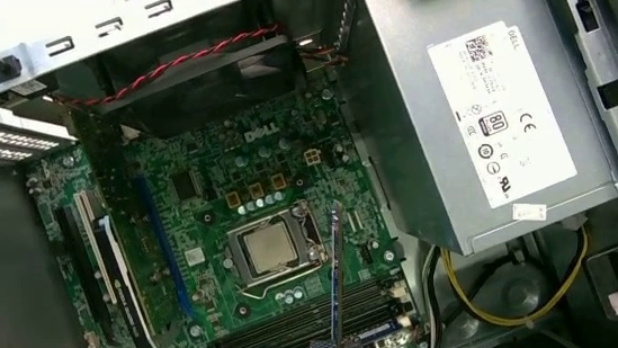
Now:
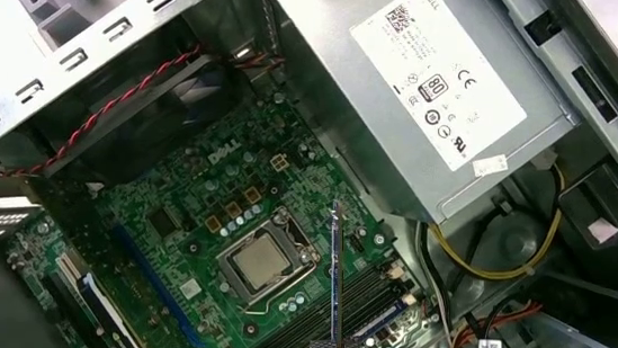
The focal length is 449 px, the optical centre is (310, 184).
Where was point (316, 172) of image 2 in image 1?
[345, 176]
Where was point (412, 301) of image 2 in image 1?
[407, 323]
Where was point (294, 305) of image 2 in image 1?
[291, 298]
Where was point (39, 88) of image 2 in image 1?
[118, 27]
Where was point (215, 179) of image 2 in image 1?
[245, 157]
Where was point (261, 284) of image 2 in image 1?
[264, 269]
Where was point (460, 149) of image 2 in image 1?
[505, 189]
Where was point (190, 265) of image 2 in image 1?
[200, 233]
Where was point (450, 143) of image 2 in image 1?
[496, 181]
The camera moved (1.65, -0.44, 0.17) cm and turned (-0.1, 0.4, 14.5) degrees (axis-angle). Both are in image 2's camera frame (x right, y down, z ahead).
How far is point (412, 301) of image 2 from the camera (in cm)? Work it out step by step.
In image 1: (407, 323)
Lens distortion: small
With the camera's turn undone = (407, 323) rotated by (0.1, -0.4, -14.5) degrees = (435, 294)
Parallax in x = 435 − 412 = 23 px
Pixels from centre = 435 − 310 = 125 px
Depth = (focal length × move right − pixels from centre × move ahead) ÷ parallax = (449 × 1.65 − 125 × 0.17) ÷ 23 = (740.85 − 21.25) ÷ 23 = 719.6 ÷ 23 = 31.3 cm
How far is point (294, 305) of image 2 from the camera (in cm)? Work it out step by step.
In image 1: (291, 298)
Lens distortion: small
With the camera's turn undone = (291, 298) rotated by (0.1, -0.4, -14.5) degrees = (317, 299)
Parallax in x = 317 − 294 = 23 px
Pixels from centre = 317 − 310 = 7 px
Depth = (focal length × move right − pixels from centre × move ahead) ÷ parallax = (449 × 1.65 − 7 × 0.17) ÷ 23 = (740.85 − 1.19) ÷ 23 = 739.66 ÷ 23 = 32.2 cm
